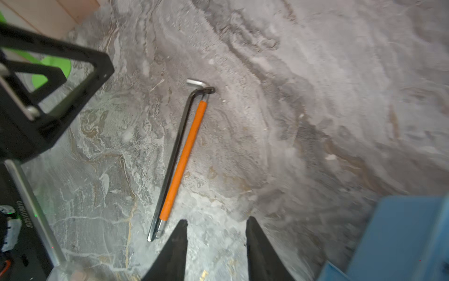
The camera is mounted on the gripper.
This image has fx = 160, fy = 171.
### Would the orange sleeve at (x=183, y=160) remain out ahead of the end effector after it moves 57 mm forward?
Yep

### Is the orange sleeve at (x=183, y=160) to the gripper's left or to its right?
I'm going with left.

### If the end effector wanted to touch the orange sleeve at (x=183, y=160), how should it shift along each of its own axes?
Move the gripper 39 mm to the left, 34 mm down and 115 mm forward.

